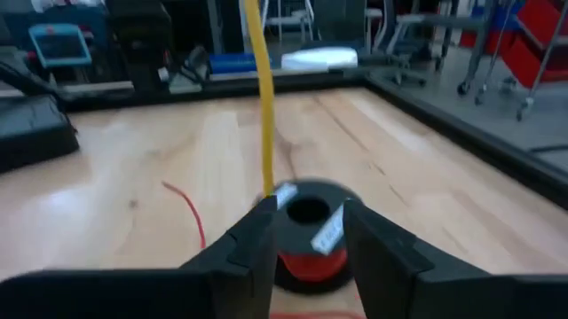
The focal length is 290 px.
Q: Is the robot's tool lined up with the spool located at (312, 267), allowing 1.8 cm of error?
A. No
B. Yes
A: A
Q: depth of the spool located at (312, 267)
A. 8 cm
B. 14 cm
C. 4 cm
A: B
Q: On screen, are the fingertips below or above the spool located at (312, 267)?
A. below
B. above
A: B
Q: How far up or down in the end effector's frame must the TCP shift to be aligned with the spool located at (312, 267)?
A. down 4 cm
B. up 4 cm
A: A
